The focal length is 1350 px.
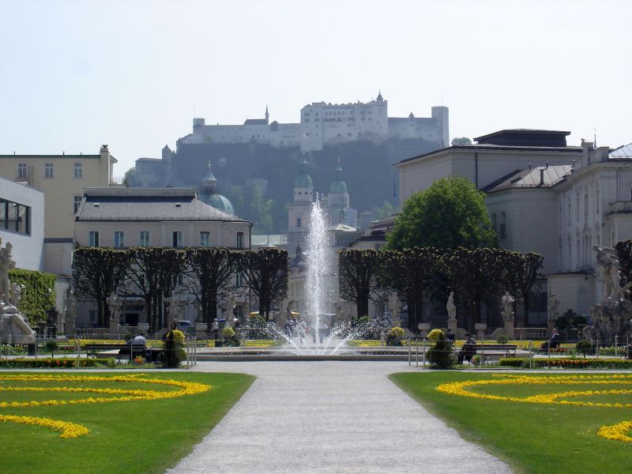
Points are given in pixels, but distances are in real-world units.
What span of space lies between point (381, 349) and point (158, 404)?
26.4 meters

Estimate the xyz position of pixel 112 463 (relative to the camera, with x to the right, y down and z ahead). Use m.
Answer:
(-2.76, 3.07, 18.23)

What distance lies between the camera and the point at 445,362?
40.8m

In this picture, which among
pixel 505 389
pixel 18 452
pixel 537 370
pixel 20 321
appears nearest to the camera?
pixel 18 452

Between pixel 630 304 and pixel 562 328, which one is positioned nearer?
pixel 630 304

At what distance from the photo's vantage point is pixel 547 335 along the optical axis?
7344 cm

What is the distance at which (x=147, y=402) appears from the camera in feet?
91.7

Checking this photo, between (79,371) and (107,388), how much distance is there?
23.9 ft

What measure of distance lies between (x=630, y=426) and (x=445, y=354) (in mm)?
18226

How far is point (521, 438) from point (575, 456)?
2.10 meters

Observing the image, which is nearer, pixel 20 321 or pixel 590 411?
pixel 590 411

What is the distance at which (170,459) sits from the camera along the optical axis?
18.5 m

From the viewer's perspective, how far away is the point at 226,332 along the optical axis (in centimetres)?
6069

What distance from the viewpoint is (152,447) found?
778 inches

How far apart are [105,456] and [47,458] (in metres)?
0.83

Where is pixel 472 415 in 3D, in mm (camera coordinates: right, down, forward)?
(2866, 3256, 24594)

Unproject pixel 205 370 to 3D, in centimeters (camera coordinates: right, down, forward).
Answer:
(-327, 397, 3991)

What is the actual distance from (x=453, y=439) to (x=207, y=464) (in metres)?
4.43

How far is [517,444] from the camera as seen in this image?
2008cm

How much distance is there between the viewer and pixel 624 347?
155 ft

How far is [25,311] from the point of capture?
230ft

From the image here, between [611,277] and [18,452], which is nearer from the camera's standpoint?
[18,452]

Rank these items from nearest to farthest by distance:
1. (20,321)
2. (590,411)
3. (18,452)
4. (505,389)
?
1. (18,452)
2. (590,411)
3. (505,389)
4. (20,321)
